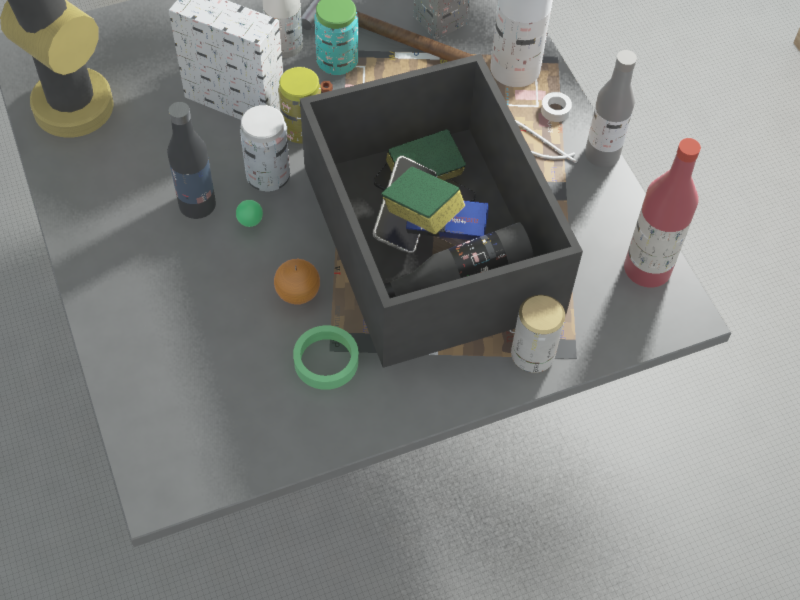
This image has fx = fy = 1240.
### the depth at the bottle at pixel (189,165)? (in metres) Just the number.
1.87

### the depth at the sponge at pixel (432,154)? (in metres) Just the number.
2.00

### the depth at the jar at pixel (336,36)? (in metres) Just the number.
2.07

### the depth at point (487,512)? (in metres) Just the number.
2.49

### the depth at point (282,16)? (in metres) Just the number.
2.09

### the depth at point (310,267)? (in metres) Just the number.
1.87

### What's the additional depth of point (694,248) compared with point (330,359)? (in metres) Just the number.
0.99

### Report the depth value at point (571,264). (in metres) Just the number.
1.78

